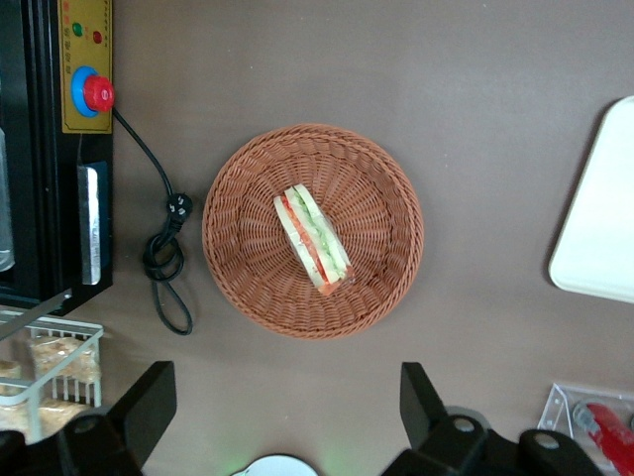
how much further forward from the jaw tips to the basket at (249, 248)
40.0 cm
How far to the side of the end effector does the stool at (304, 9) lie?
not in view
